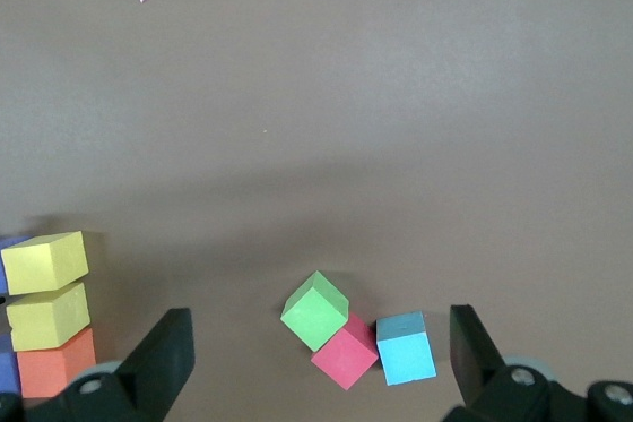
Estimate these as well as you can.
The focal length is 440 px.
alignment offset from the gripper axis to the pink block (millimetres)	right: 9 and down: 229
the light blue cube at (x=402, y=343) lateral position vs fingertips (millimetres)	right: 76
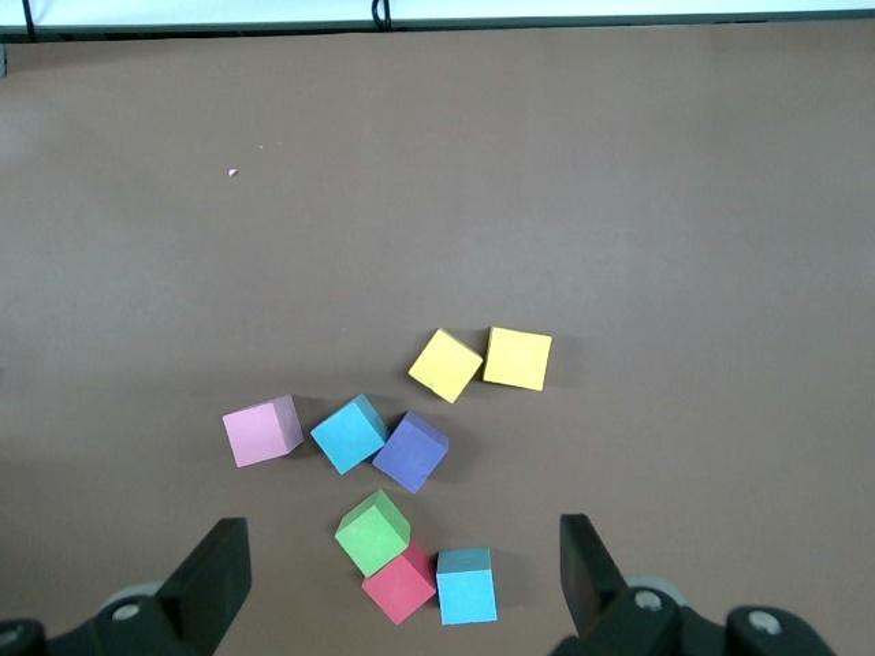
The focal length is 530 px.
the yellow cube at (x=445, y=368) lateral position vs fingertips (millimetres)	right: 19
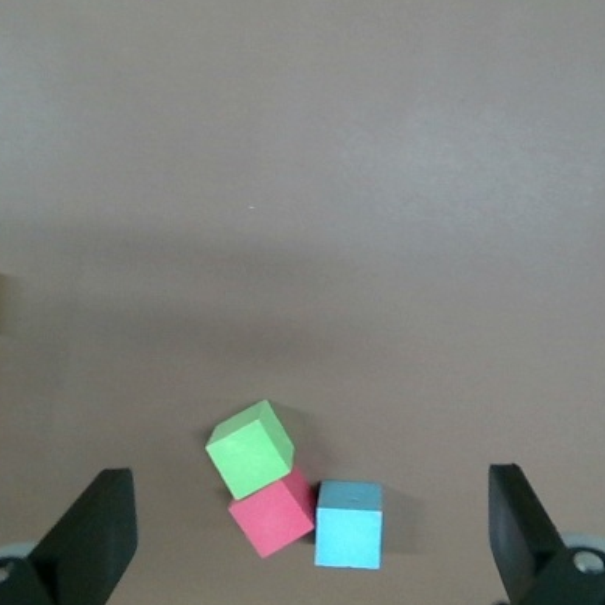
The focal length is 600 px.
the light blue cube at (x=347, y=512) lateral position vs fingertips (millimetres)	right: 9
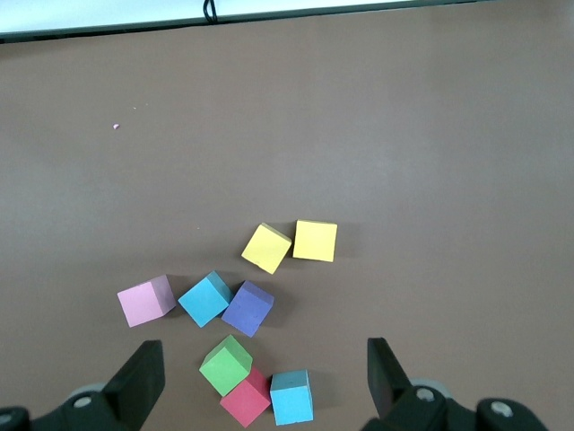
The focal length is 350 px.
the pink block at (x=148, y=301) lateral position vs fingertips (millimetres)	left: 210
